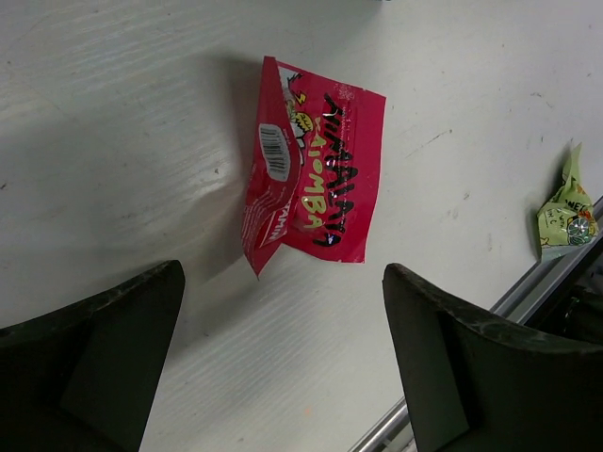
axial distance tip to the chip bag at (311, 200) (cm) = 3.5
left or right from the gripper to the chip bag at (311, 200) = right
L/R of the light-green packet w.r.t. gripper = right
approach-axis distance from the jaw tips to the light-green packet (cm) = 10.4
